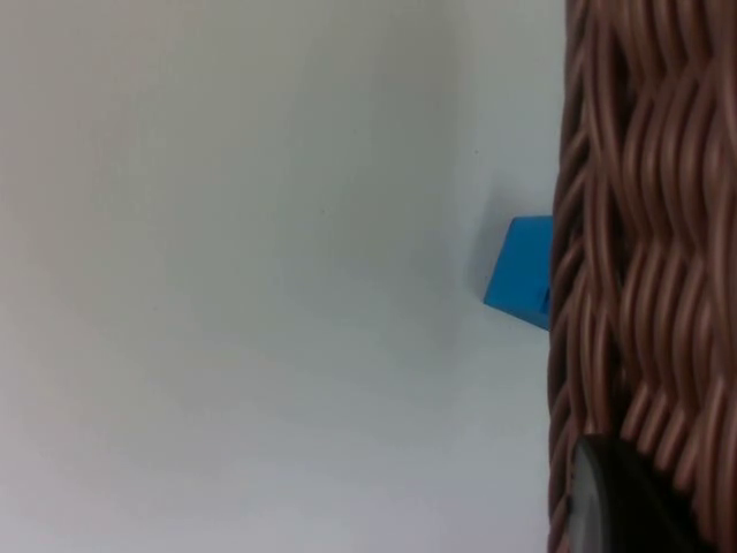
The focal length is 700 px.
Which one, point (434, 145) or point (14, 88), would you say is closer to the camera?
point (14, 88)

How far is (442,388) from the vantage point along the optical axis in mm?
375

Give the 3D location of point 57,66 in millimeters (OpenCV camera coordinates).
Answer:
(-130, -91, 292)

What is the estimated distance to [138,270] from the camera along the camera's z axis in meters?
0.310

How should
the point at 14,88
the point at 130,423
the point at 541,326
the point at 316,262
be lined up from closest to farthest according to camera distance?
the point at 14,88 → the point at 130,423 → the point at 316,262 → the point at 541,326

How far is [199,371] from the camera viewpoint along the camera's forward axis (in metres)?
0.323

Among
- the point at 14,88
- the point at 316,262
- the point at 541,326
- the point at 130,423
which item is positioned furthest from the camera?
the point at 541,326

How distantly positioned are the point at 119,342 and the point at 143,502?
0.239 feet

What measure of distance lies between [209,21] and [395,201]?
0.392ft

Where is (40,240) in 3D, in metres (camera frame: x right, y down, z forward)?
(-0.137, -0.020, 0.294)

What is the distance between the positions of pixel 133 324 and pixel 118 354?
0.56 inches

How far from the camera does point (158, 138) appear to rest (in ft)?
1.016

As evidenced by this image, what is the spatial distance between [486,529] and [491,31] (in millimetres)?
268

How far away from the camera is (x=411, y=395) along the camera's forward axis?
368mm

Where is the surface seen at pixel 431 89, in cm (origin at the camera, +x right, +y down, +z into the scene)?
(3.0, -10.2, 36.1)

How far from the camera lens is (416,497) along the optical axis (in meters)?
0.373

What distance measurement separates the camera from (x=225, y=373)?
1.074 feet

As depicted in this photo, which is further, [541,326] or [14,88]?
[541,326]

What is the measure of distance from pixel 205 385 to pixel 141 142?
111mm

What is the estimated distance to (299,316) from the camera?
34.1 centimetres

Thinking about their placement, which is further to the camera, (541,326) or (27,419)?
(541,326)

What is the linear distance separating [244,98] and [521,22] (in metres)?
0.159

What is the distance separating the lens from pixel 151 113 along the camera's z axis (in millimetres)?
308
